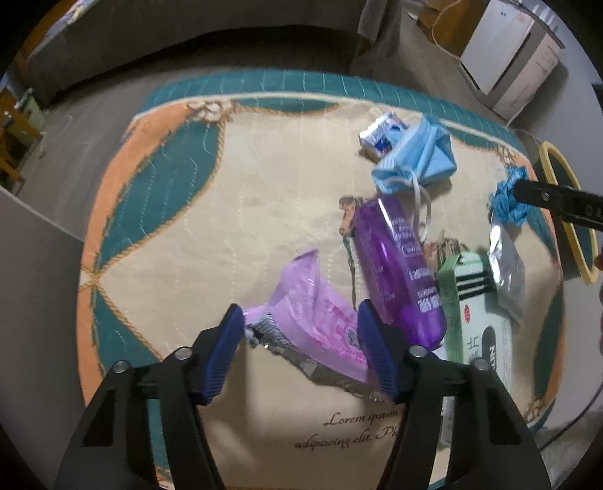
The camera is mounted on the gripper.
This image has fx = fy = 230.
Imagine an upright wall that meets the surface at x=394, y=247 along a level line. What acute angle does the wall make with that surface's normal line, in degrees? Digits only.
33

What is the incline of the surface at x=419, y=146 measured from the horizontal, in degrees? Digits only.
14

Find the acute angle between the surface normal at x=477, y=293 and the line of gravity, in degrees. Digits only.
6

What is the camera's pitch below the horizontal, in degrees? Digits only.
71

